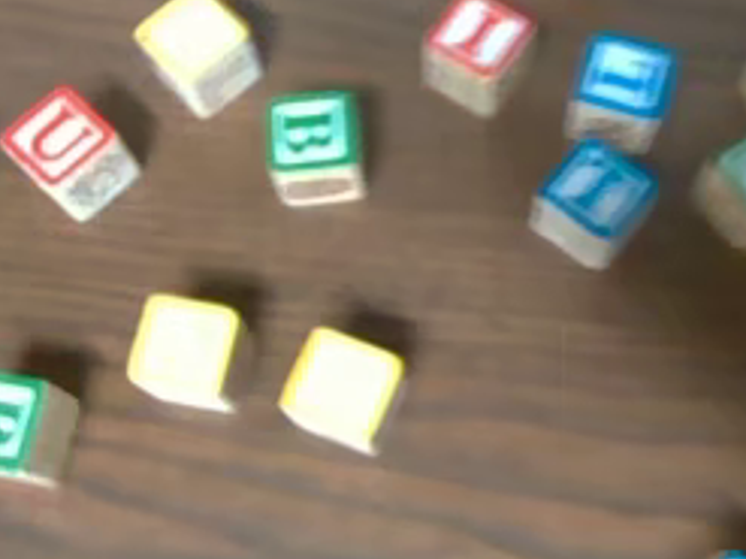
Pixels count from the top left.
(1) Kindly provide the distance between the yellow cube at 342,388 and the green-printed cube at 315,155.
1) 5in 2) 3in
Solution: 2)
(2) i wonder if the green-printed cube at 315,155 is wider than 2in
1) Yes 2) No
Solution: 2)
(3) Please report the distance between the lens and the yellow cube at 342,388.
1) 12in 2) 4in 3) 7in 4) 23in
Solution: 1)
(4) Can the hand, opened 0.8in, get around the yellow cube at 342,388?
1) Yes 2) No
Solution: 2)
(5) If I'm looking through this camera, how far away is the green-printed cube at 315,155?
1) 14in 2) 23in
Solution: 1)
